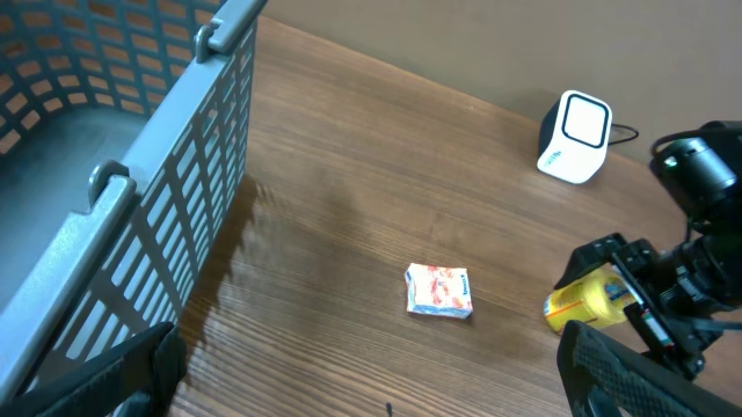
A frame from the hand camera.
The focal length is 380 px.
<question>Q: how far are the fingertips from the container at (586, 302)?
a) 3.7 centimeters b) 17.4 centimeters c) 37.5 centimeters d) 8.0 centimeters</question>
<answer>c</answer>
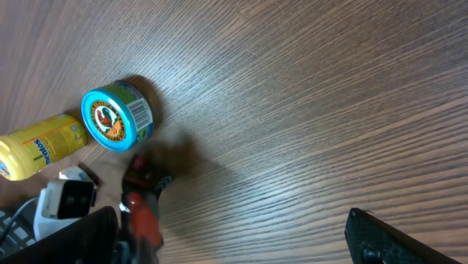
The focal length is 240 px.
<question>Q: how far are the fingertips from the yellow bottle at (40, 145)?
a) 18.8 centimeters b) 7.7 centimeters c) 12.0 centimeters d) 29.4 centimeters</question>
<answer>d</answer>
